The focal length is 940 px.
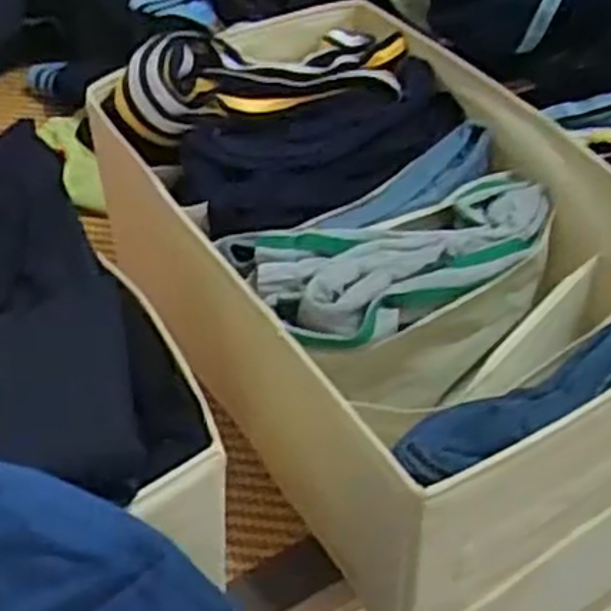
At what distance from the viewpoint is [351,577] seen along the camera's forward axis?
588mm

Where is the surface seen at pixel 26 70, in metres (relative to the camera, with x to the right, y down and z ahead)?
(-0.295, -0.247, 1.028)

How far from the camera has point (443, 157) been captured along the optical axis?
0.689m

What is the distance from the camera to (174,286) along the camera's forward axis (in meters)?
0.711

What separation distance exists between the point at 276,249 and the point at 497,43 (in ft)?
1.106

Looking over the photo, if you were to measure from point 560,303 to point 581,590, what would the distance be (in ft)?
1.687

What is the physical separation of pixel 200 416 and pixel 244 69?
0.326 meters

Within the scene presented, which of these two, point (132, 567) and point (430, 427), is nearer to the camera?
point (132, 567)

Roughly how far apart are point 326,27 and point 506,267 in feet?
0.909

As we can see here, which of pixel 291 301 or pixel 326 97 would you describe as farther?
pixel 326 97

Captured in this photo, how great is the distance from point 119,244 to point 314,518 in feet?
0.894

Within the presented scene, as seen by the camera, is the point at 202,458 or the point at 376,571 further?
the point at 376,571

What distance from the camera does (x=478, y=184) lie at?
2.211 feet

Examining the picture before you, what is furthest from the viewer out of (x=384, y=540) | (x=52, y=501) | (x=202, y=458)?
(x=384, y=540)

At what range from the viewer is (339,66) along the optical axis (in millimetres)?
717

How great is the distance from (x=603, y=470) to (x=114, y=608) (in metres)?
0.290

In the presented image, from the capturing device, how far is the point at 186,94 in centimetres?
68.5

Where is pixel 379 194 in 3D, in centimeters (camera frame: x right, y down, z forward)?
(5.3, -7.9, 67.8)

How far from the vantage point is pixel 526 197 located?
0.653m

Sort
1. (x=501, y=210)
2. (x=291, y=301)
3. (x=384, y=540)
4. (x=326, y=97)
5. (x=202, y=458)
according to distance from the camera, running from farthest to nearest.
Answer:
(x=326, y=97) → (x=501, y=210) → (x=291, y=301) → (x=384, y=540) → (x=202, y=458)

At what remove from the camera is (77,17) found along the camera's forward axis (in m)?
1.064

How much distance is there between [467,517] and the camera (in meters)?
0.481

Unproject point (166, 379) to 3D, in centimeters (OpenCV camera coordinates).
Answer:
(-7.2, 3.8, 48.7)
